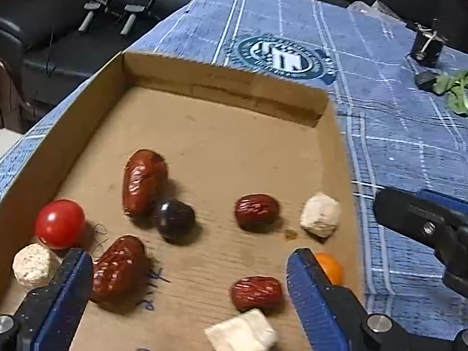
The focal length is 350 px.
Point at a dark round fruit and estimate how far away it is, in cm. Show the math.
Pixel: (175, 219)
Opposite edges: (162, 202), (186, 233)
Size in the image = √((186 − 162)² + (233 − 202)²) = 39 px
Physical size ≈ 2.3 cm
Distance from the camera = focal length × physical size / size in the image = 350 × 2.3 / 39 = 20.6 cm
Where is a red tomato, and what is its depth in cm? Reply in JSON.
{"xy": [59, 221], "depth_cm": 18.6}
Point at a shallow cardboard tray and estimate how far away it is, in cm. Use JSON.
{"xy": [231, 132], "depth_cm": 29.4}
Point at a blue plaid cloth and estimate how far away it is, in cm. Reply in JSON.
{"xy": [403, 135], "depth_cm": 32.5}
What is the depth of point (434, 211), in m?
0.11
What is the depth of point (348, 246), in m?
0.19
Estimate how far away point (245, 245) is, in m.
0.21
